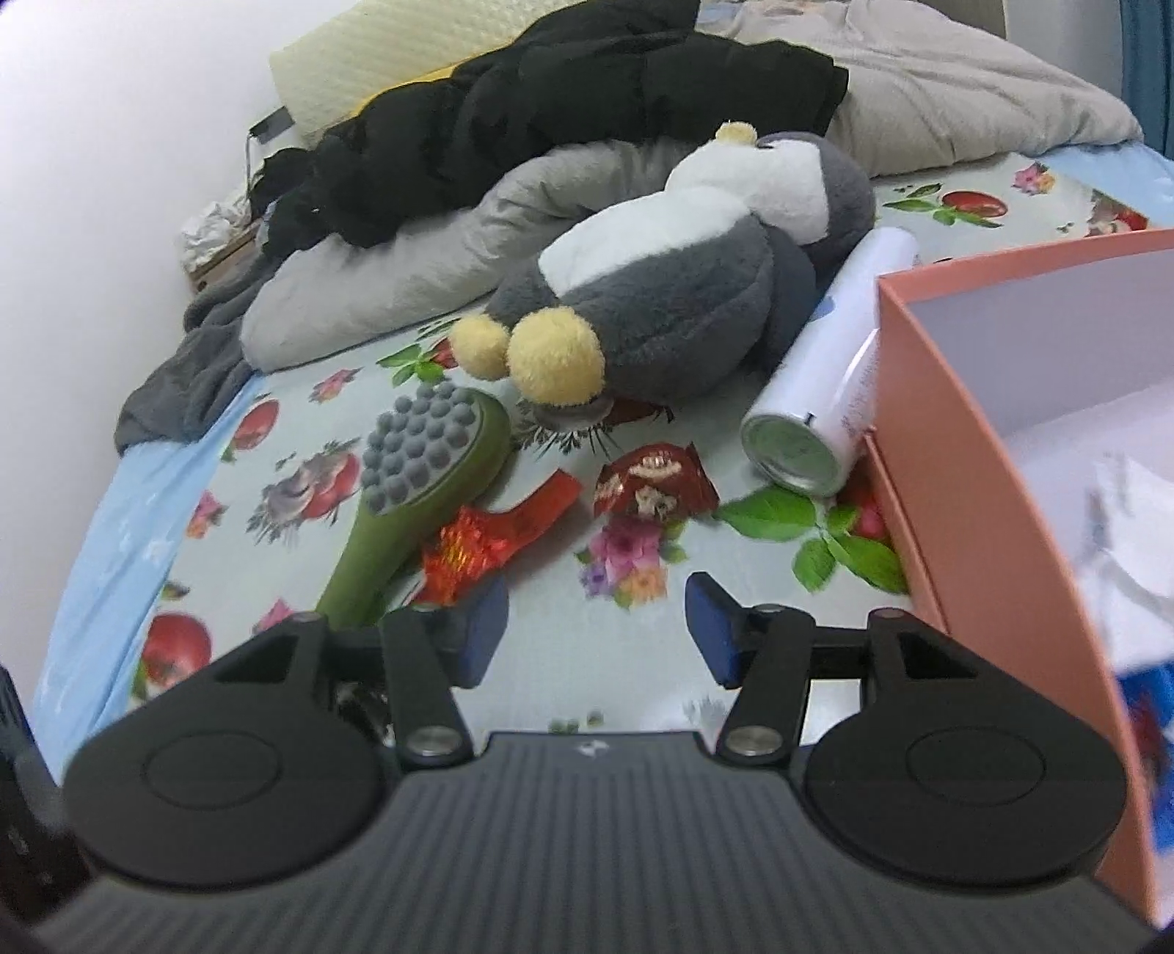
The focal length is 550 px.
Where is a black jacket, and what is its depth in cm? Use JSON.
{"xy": [596, 71], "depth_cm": 39.7}
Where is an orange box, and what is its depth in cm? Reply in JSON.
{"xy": [1004, 346], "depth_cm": 19.2}
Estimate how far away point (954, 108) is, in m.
0.398
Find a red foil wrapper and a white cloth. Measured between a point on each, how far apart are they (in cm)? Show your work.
Red foil wrapper: pixel (658, 481), depth ≈ 27.1 cm
White cloth: pixel (939, 91), depth ≈ 40.7 cm
Gap across the image ≈ 54.4 cm
Depth gap = 40.7 - 27.1 = 13.6 cm
Straight-line distance = √(gap across the image² + depth gap²) = √(54.4² + 13.6²) = 56.1 cm
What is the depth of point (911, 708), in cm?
6.1
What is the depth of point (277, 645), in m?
0.081
